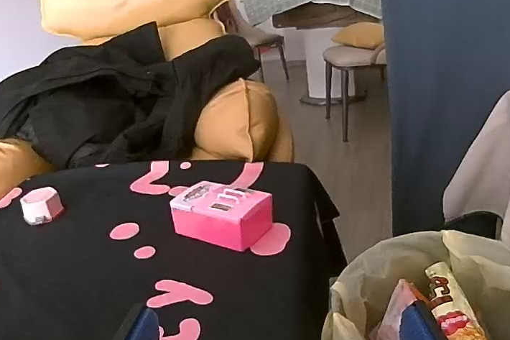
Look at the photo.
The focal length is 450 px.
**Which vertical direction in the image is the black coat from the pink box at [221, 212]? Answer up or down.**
Up

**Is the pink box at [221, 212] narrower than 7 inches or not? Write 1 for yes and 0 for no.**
1

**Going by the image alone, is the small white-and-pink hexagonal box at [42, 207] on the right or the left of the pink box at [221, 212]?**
Left

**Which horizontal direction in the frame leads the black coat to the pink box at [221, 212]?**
Right

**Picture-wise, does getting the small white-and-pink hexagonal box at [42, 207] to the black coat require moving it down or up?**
Up

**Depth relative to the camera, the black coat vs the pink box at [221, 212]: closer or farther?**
Farther

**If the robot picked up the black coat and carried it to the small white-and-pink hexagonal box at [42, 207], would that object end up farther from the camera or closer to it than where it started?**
Closer

